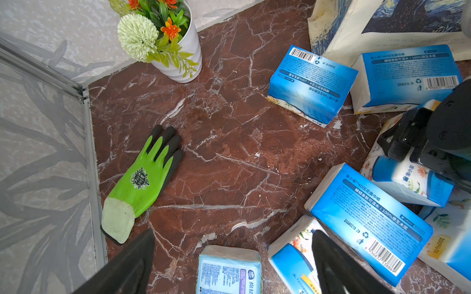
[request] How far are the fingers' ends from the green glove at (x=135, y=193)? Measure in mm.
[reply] 338 mm
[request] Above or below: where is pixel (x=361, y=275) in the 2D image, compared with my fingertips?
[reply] below
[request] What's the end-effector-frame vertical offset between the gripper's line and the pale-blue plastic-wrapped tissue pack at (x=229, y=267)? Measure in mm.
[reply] down: 184 mm
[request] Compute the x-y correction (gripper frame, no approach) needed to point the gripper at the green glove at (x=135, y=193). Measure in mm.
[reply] left: 213 mm; down: 156 mm
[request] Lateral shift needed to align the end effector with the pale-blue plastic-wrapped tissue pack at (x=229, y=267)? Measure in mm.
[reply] left: 7 mm
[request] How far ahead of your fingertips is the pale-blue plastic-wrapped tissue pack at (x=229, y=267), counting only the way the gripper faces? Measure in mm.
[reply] 85 mm
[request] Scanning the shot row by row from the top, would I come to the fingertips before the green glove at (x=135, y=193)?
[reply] no
